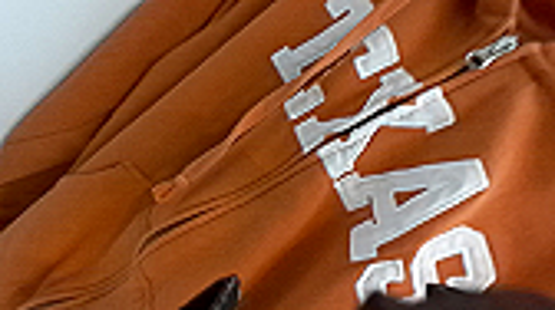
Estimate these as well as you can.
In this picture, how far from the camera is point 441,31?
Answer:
0.236 metres
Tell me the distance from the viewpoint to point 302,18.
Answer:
0.266 metres
